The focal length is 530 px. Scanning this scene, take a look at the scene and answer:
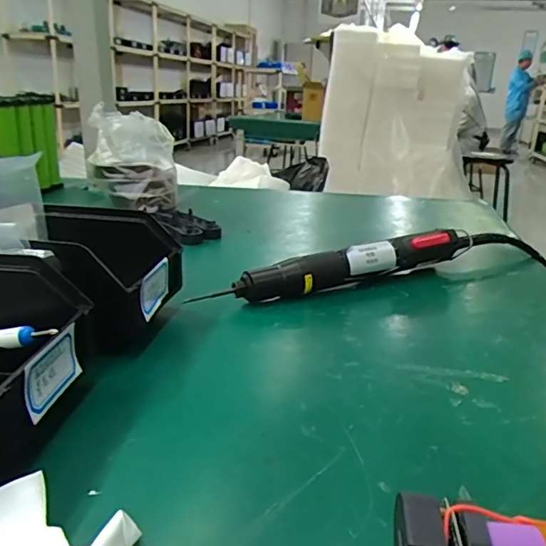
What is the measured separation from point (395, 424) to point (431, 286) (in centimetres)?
24.2

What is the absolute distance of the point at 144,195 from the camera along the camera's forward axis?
2.477 ft

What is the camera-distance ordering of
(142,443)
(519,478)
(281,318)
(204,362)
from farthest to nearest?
(281,318) → (204,362) → (142,443) → (519,478)

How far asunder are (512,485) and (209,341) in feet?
0.704

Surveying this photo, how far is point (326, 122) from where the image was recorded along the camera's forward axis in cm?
247.9

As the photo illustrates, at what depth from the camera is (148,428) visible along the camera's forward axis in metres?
0.277

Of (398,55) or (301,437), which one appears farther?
(398,55)

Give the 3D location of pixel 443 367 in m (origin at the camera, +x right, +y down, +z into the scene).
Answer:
(0.109, 0.060, 0.337)

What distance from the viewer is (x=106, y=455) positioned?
0.835ft

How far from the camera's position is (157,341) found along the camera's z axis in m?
0.372

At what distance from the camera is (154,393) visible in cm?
31.1

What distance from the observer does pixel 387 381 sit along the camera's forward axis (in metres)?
0.321

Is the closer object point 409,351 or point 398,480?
point 398,480

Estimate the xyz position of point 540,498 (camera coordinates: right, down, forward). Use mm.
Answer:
(113, 96, 223)

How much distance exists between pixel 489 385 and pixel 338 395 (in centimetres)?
9.3

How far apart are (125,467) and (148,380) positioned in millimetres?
77

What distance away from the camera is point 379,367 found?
0.337m

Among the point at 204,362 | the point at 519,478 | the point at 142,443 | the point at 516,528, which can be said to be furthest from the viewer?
the point at 204,362

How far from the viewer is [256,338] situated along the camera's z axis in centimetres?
37.9

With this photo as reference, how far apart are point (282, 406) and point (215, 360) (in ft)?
0.236

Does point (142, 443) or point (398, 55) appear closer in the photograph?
point (142, 443)

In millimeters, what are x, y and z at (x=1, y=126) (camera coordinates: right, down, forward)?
(-411, -222, 798)
